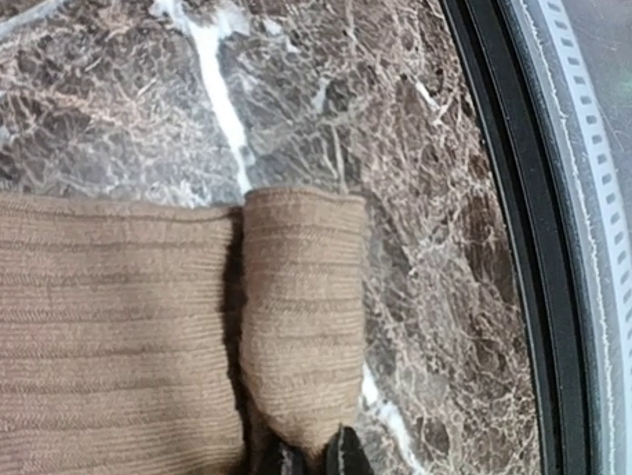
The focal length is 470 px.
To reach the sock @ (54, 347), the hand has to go left.
